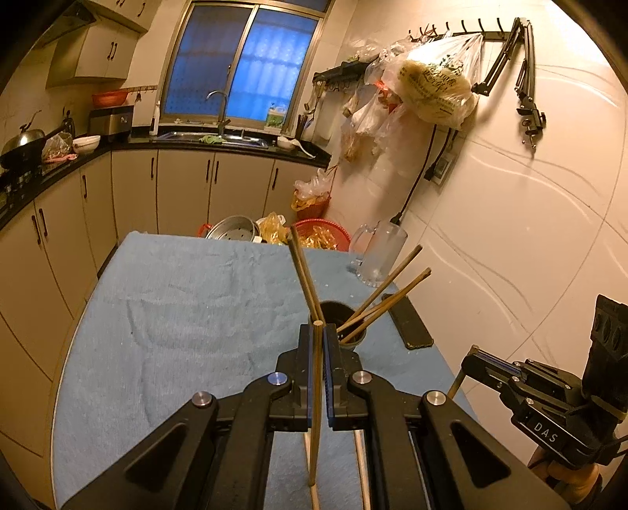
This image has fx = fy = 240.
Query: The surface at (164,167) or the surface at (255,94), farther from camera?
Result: The surface at (255,94)
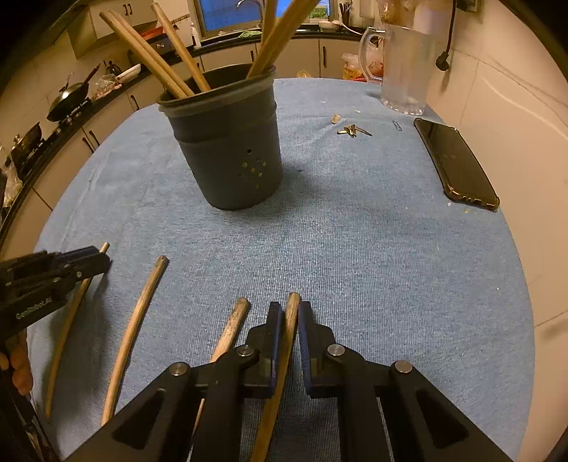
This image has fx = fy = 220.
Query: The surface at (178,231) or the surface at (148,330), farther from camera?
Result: The surface at (178,231)
